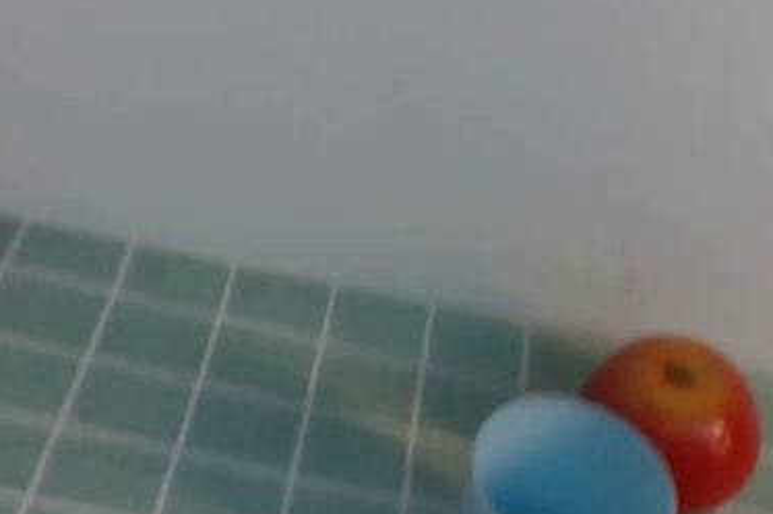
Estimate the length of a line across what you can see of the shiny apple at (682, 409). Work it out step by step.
True span ≈ 7.4 cm
Opposite edges: (628, 343), (743, 483)
Span in the image = √((743 − 628)² + (483 − 343)²) = 181 px
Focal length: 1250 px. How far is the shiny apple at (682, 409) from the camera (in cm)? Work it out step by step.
Depth = focal length × true span ÷ span in the image = 1250 × 7.4 ÷ 181 = 51.1 cm
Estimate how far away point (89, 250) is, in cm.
58.1
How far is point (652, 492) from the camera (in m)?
0.485
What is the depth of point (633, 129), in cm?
53.4
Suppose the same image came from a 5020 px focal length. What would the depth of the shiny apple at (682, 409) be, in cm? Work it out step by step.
Depth = focal length × true span ÷ span in the image = 5020 × 7.4 ÷ 181 = 205.2 cm
